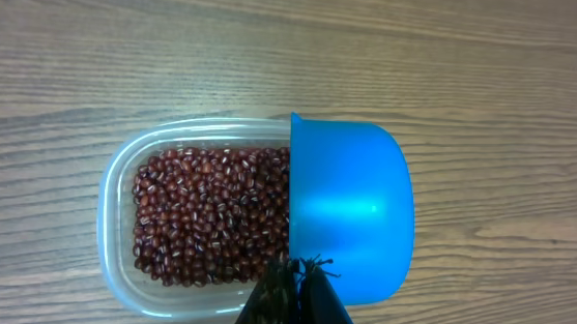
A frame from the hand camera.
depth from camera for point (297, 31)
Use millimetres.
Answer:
308 mm
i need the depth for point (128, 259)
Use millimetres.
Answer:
210 mm
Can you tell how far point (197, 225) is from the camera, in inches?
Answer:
9.1 in
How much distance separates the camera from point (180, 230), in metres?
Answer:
0.229 m
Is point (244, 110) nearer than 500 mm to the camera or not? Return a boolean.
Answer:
true
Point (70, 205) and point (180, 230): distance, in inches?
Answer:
3.6 in
